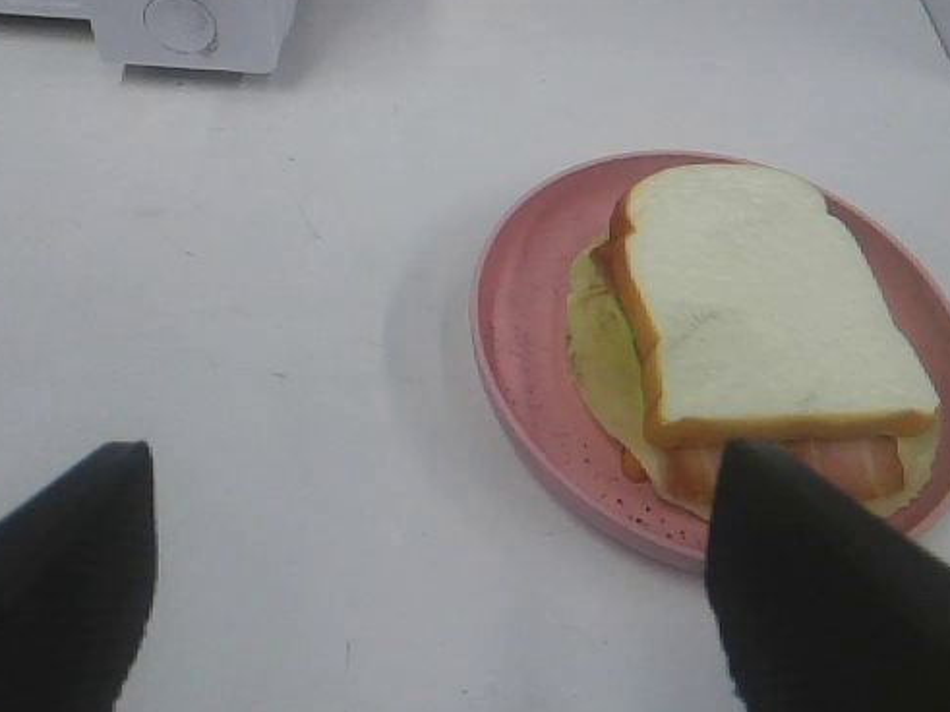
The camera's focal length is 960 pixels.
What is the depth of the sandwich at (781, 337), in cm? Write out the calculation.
Physical size: about 12.7 cm
Endpoints: (607, 431), (877, 287)
Apparent size = sqrt((877 - 607)^2 + (431 - 287)^2) = 306 px
Depth = focal length * physical size / apparent size = 960 * 12.7 / 306 = 39.8 cm
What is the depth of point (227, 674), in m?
0.339
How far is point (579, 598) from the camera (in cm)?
36.2
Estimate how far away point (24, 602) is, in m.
0.084
